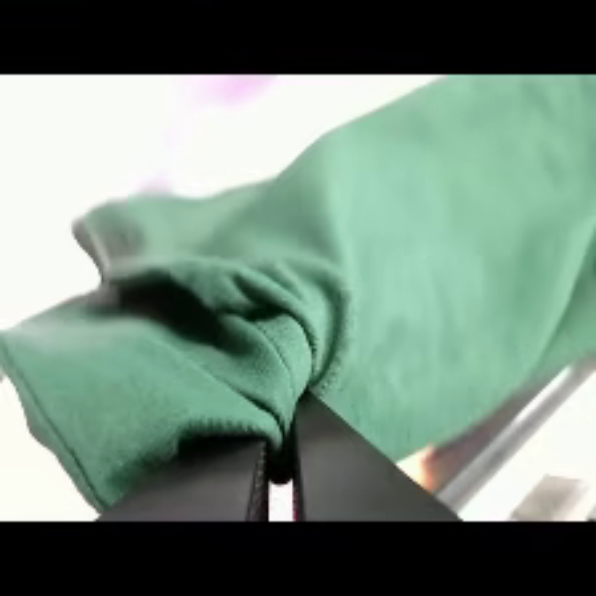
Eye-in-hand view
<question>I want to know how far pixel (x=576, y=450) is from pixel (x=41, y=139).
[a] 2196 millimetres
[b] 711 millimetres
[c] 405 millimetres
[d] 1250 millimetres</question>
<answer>b</answer>
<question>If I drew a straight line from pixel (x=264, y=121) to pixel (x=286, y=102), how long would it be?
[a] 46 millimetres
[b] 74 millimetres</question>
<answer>a</answer>
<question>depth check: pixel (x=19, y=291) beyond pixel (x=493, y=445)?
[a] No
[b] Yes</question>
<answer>a</answer>
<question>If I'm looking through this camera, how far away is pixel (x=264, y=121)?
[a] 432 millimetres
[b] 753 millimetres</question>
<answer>b</answer>
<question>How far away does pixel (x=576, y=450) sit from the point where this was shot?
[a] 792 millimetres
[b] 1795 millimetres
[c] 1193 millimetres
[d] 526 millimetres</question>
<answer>a</answer>
